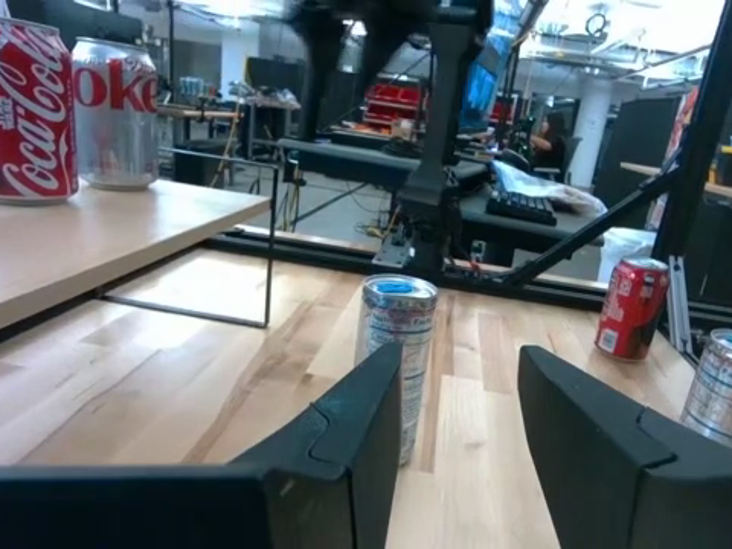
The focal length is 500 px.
Which direction in the camera image, left or right, would you advise sending the gripper so it ends up farther from the silver can near (116, 81)? -> Right.
After the wrist spins the camera 180 degrees about its viewing axis, where does the silver can near (116, 81) appear, right or left? -> Right.
Would the red can near (11, 55) appear on the right or left if this photo were shown unmirrored? -> Left.
